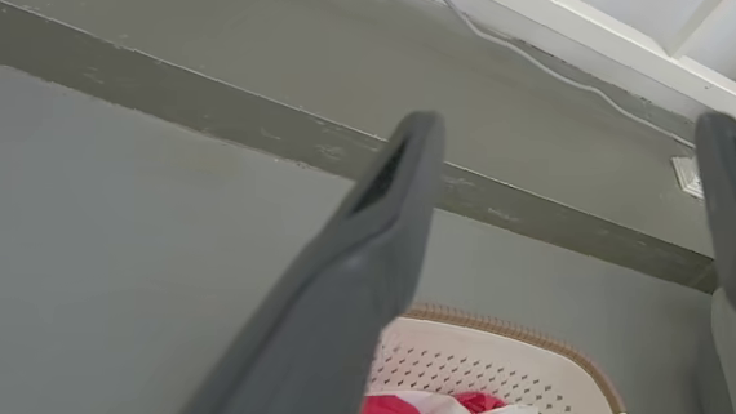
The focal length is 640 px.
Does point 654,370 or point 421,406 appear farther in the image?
point 654,370

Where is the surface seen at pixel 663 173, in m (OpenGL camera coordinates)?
(0.444, 0.043, -0.899)

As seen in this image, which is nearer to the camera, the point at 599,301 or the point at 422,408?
the point at 422,408

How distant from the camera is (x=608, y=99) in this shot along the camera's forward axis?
906 millimetres

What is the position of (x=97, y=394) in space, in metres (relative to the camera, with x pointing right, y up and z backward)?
(-0.190, -0.133, -0.550)

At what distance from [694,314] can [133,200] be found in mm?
701

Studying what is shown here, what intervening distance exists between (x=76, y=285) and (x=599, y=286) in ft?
1.845

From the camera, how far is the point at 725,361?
64.5 centimetres

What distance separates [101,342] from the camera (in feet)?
1.881

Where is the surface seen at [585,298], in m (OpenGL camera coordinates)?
(0.269, -0.119, -0.780)

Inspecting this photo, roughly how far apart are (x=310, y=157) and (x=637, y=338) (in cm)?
45.3

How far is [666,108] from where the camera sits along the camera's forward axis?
40.38 inches

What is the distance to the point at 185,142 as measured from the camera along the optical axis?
0.710 m

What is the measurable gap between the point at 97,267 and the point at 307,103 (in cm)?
23.8

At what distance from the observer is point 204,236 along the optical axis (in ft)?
2.152

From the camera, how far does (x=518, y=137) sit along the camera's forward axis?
2.652 ft

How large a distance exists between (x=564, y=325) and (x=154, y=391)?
1.382 ft

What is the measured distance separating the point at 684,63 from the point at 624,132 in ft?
0.633

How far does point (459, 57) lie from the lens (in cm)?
86.8

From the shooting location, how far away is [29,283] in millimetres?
580
